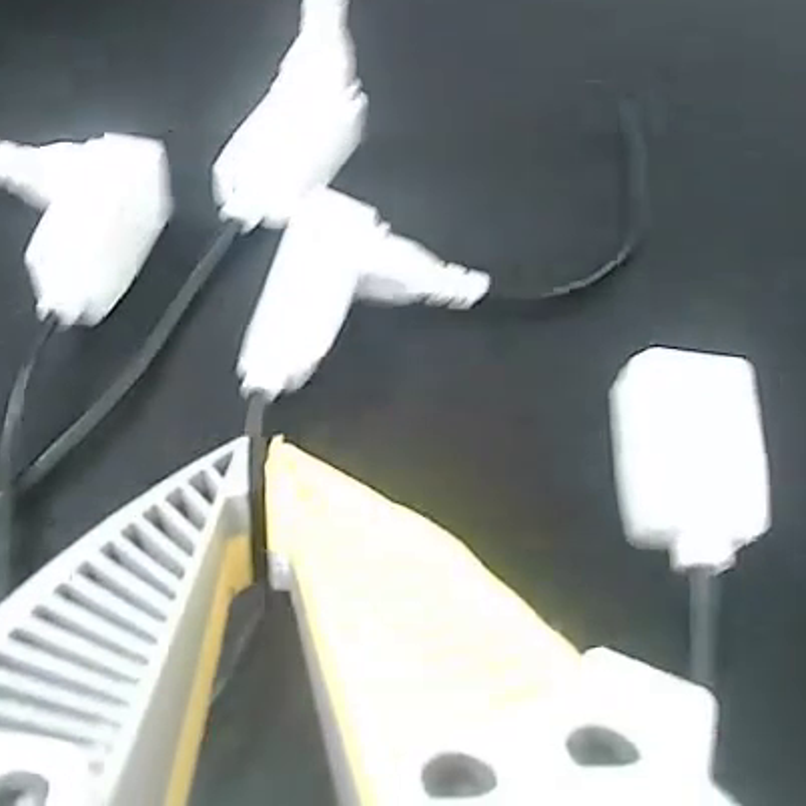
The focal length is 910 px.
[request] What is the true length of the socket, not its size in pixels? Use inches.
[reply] 2.3
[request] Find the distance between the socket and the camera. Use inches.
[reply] 9.1
